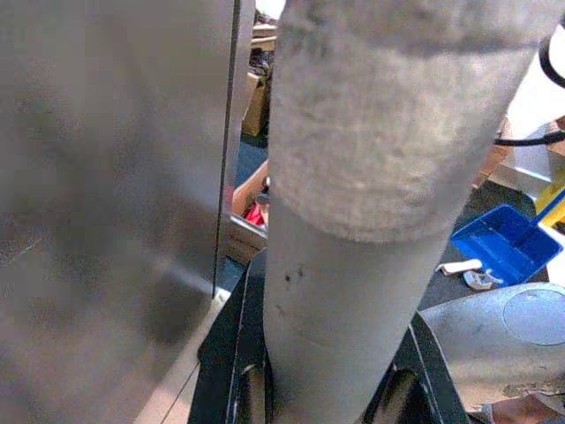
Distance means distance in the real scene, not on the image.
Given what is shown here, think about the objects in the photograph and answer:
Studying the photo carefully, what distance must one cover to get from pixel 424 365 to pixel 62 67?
10.06 inches

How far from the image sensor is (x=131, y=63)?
27.0 cm

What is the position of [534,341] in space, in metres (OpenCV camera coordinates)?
(0.178, 0.092, 0.249)

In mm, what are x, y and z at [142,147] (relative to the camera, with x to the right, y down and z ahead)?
(-127, -58, 323)

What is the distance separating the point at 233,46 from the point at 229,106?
0.08m

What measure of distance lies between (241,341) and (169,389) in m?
0.81

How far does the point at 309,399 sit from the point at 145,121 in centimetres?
29.9

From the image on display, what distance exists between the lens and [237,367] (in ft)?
0.21

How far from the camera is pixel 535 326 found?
0.834ft

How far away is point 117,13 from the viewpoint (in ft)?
0.81

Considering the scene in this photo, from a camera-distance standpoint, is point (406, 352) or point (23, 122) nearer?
point (406, 352)

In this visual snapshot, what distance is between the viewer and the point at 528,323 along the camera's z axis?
257 mm

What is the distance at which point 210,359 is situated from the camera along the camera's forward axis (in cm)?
6.6

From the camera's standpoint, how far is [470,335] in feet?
0.89

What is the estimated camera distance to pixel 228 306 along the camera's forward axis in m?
0.08

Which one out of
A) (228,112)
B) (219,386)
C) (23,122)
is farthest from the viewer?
(228,112)

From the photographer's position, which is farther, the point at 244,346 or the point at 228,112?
the point at 228,112
